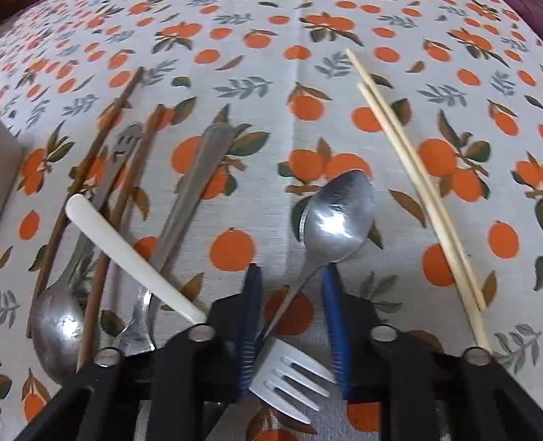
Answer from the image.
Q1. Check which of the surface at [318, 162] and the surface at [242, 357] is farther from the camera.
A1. the surface at [318, 162]

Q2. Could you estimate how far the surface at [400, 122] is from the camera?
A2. approx. 168 mm

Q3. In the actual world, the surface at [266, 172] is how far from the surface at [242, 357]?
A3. approx. 103 mm

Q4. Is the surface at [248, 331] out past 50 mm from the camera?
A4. yes

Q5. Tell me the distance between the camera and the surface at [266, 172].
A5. approx. 159 mm

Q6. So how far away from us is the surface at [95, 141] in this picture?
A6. approx. 182 mm

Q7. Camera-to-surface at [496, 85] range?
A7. approx. 181 mm

